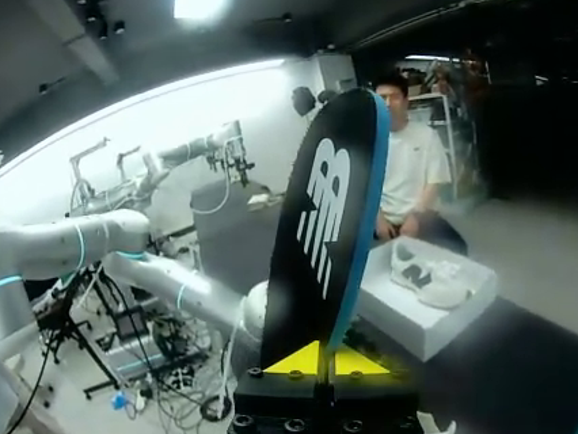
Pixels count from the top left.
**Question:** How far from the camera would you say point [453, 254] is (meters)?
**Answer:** 0.70 m

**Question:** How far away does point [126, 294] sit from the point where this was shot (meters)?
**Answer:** 1.85 m

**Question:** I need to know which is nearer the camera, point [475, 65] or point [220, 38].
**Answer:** Point [475, 65]

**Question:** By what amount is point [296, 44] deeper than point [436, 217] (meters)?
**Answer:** 3.06 m

